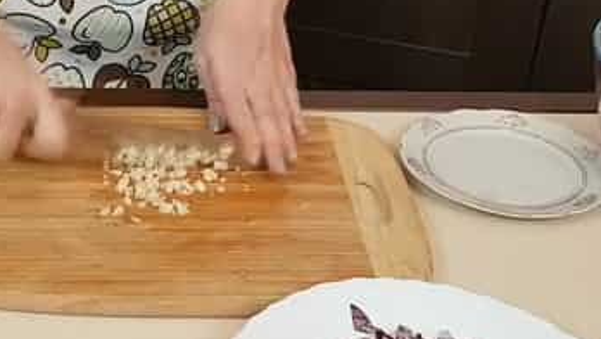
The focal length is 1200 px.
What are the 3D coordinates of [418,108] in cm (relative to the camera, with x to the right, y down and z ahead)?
(11, -6, 110)

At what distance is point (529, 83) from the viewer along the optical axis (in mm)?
1990

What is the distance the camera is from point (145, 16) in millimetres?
1161

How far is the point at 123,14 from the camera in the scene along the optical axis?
115cm

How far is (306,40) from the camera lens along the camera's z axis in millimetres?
2082

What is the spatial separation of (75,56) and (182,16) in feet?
0.37

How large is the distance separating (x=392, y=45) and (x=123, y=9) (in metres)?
0.95

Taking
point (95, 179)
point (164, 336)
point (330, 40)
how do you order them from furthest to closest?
point (330, 40)
point (95, 179)
point (164, 336)

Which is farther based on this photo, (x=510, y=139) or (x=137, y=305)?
(x=510, y=139)

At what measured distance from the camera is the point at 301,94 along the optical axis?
1.09m

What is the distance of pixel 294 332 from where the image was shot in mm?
790

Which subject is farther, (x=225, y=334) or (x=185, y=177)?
(x=185, y=177)

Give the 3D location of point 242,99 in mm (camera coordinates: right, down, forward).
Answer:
(-47, -57, 977)

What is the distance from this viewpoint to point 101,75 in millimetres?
1191

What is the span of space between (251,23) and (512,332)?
36cm

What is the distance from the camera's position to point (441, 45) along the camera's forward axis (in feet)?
6.61

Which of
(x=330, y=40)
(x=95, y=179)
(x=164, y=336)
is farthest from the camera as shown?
(x=330, y=40)

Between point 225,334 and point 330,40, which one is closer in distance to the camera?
point 225,334

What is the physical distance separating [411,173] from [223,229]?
169mm

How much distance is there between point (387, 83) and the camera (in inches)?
81.5

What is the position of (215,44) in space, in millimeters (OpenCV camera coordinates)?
(-71, -104, 995)

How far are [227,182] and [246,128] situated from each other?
0.05 metres

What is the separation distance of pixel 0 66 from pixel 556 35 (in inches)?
50.4
